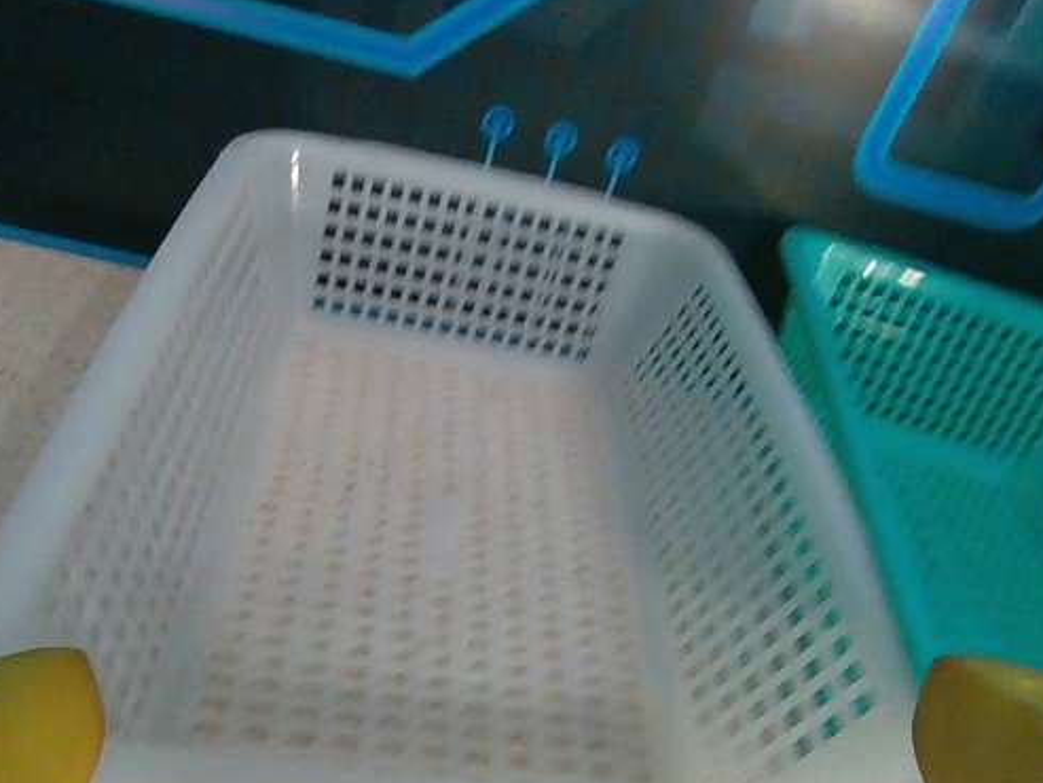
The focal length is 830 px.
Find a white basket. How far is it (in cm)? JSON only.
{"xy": [434, 519], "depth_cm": 37.7}
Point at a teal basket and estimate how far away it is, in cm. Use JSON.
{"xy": [997, 424], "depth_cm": 54.0}
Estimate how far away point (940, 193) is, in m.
0.482
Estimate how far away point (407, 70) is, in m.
0.447
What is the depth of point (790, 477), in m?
0.320
